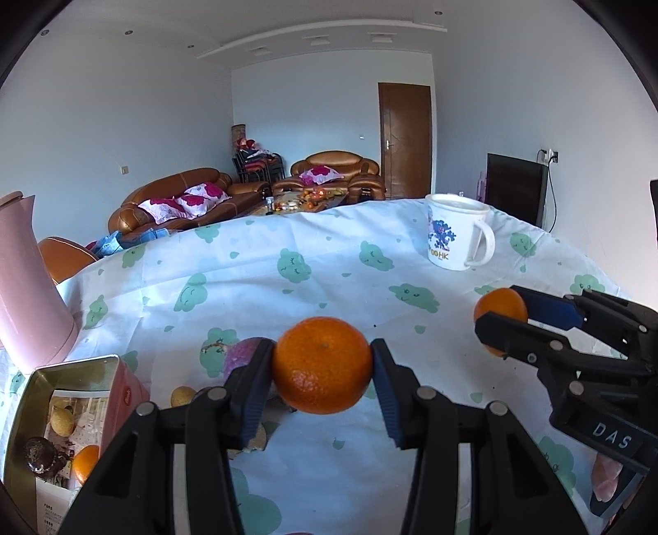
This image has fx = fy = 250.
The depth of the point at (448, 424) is 5.9 centimetres.
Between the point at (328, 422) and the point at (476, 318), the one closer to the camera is the point at (476, 318).
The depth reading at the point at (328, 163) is 352.6 centimetres.
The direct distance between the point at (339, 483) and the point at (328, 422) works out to 4.8 centimetres.
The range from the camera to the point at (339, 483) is 11.6 centimetres.
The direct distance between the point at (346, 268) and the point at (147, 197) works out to 268.5 centimetres.
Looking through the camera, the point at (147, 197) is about 207.6 centimetres away.
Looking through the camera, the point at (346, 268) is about 35.3 centimetres away.
